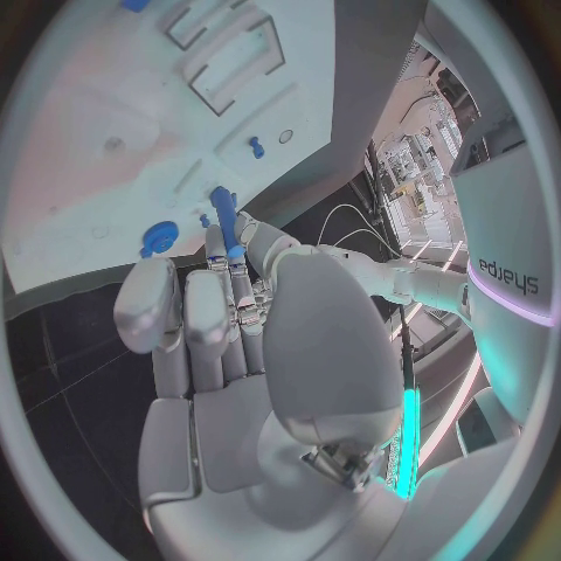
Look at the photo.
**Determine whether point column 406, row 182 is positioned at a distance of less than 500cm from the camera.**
yes

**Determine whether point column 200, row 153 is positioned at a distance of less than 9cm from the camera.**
no

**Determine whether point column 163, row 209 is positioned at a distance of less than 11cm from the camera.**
no

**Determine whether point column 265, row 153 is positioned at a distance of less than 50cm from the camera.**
yes

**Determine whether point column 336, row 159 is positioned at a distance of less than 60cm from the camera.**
yes

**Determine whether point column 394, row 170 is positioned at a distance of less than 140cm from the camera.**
no

